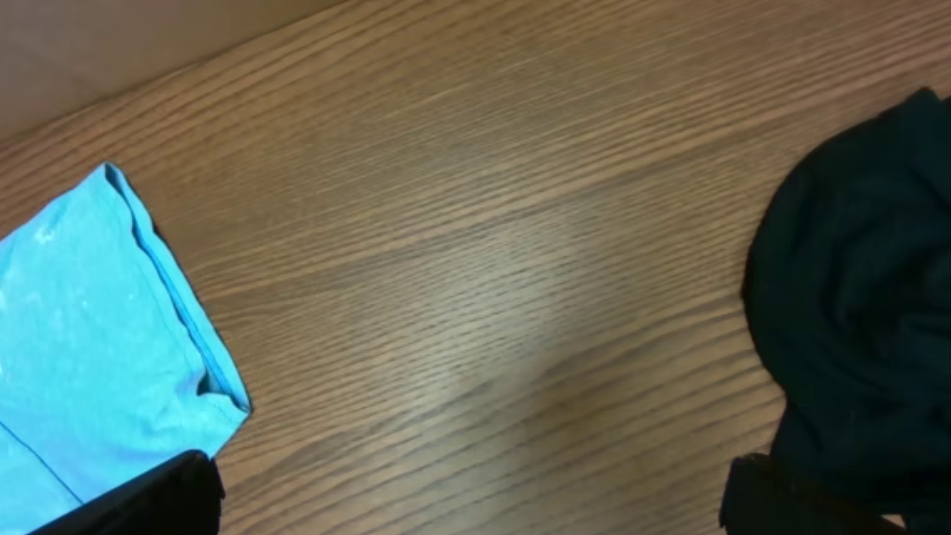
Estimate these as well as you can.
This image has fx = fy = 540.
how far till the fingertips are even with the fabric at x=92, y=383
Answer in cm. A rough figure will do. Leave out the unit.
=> 20
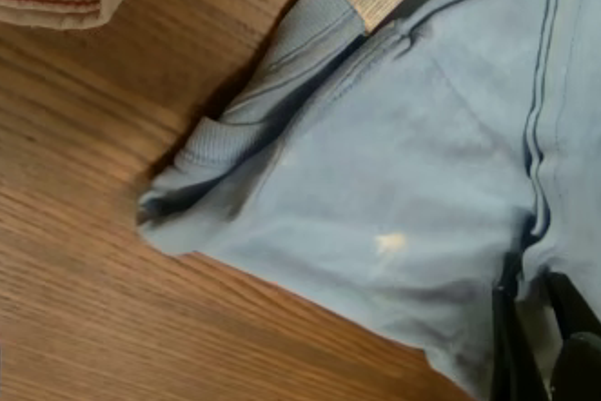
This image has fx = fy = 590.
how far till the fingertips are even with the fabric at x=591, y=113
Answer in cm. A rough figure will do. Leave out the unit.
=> 15
